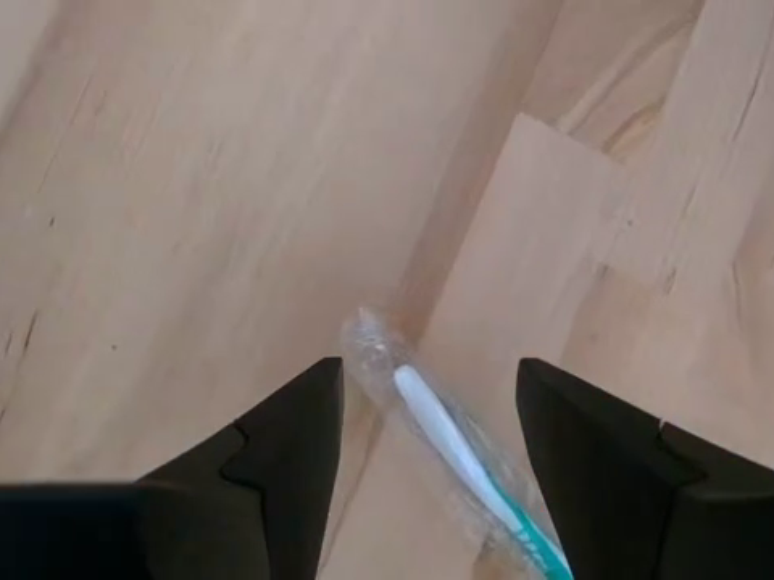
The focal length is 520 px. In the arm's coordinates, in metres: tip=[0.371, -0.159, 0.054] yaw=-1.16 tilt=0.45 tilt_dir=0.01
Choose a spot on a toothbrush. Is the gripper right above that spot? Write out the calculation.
Toothbrush: at (431, 413)
Spot straight below the gripper: (387, 367)
Offset right in the picture: about 0.012 m
Offset up in the picture: about -0.014 m
Picture right, in the arm's axes = (cos(yaw), sin(yaw)) = (cos(-1.16), sin(-1.16)) = (0.399, -0.917)
Picture up, in the arm's axes = (-sin(yaw), cos(yaw)) = (0.917, 0.399)
Move = offset right * picture right + offset up * picture up = 0.012 * (0.399, -0.917) + (-0.014) * (0.917, 0.399) = (-0.008, -0.017) m
Goal = tip + move = (0.371, -0.159) + (-0.008, -0.017) = (0.363, -0.176) m
Distance to move = sqrt((-0.008)^2 + (-0.017)^2) = 0.019 m
Lined up (within 0.02 m)? 0.019 < 0.02, so yes
